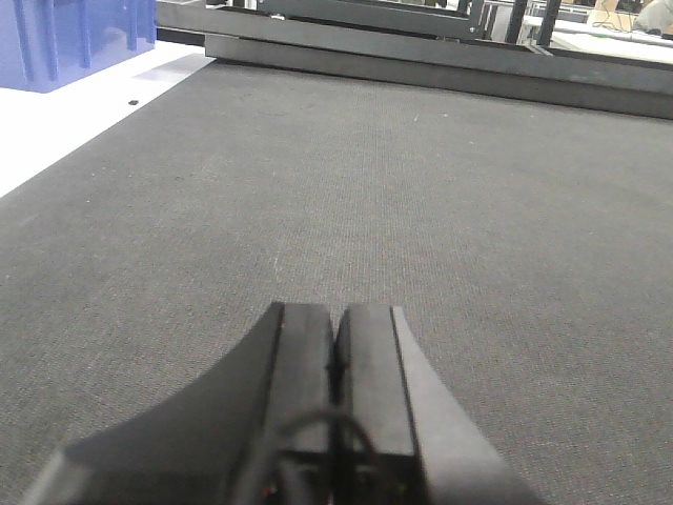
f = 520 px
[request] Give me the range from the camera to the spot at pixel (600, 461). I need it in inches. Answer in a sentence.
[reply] The spot at pixel (600, 461) has a depth from the camera of 9.9in.
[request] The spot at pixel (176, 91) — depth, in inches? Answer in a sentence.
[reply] The distance from the camera to the spot at pixel (176, 91) is 31.5in.
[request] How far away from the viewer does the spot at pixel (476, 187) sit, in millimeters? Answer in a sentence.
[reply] The z-distance from the camera to the spot at pixel (476, 187) is 561mm.
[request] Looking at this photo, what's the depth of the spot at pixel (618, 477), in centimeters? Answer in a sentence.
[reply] The spot at pixel (618, 477) has a depth from the camera of 24.3cm.
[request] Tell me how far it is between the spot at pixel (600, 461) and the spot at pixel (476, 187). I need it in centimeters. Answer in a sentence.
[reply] From the spot at pixel (600, 461) to the spot at pixel (476, 187) it is 34.9cm.
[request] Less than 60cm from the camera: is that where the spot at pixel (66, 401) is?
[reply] Yes.
